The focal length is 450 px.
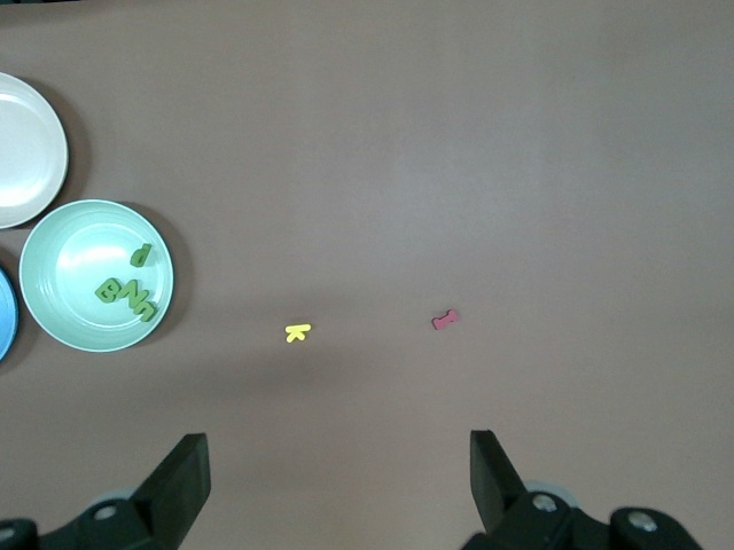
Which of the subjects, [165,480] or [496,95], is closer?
[165,480]

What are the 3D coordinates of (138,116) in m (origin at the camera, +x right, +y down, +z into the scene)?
(-0.304, -0.212, 0.580)

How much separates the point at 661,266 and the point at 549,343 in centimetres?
18.5

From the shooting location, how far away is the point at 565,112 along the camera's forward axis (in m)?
0.586

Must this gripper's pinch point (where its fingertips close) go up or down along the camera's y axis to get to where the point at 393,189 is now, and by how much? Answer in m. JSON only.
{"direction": "up", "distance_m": 0.176}

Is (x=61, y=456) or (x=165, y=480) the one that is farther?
(x=61, y=456)

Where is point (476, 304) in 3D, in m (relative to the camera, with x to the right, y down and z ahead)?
(0.146, 0.037, 0.604)

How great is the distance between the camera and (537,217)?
596 millimetres

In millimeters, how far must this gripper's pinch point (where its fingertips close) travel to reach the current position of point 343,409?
468

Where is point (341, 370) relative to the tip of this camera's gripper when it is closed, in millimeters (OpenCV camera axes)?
(-28, 69, 446)

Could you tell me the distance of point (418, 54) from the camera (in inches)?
22.75

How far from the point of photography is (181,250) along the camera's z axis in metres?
0.594

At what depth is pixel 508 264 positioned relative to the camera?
1.971 feet

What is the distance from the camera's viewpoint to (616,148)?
0.590m

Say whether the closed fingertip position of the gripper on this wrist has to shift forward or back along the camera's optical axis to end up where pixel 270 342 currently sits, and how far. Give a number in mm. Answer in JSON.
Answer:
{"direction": "forward", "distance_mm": 441}

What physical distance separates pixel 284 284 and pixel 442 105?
316 mm

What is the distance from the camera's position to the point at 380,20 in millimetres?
574

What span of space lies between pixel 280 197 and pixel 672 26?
0.563 meters

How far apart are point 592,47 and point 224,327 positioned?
616 mm

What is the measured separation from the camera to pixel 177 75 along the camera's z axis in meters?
0.576

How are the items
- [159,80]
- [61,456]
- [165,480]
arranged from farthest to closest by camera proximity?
1. [61,456]
2. [159,80]
3. [165,480]

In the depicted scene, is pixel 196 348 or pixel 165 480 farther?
pixel 196 348

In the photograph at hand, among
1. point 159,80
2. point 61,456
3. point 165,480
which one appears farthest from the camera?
point 61,456

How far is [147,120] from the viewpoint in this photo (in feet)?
1.903

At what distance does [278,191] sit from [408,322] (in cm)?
24.8

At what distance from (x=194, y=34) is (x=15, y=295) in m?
0.424

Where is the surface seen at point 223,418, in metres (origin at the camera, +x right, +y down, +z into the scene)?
(-0.203, 0.197, 0.613)
